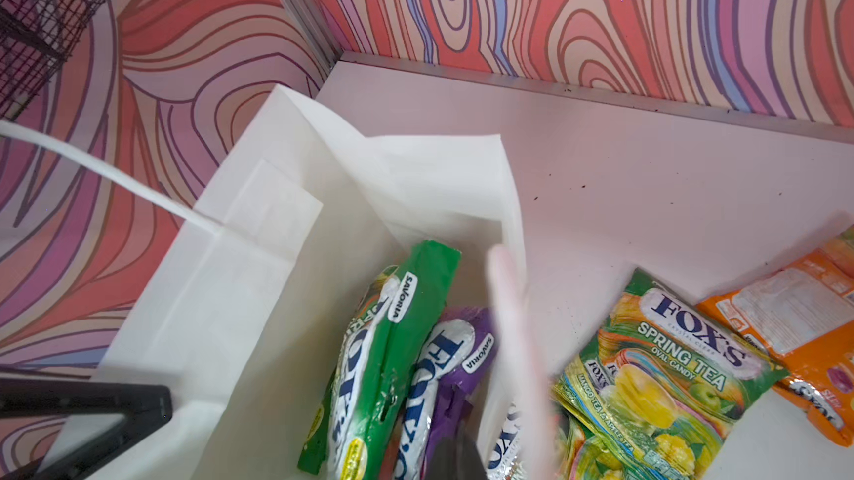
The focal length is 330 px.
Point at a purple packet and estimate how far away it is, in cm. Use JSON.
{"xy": [460, 350], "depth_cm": 17.6}
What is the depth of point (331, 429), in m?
0.173
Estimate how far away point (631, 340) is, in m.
0.305
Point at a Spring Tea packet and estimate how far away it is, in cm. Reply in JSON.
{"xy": [664, 379], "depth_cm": 28.5}
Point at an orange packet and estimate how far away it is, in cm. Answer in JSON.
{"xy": [841, 315], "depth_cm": 27.0}
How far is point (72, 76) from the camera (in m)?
0.367
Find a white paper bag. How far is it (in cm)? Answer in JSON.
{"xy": [328, 194], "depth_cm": 20.0}
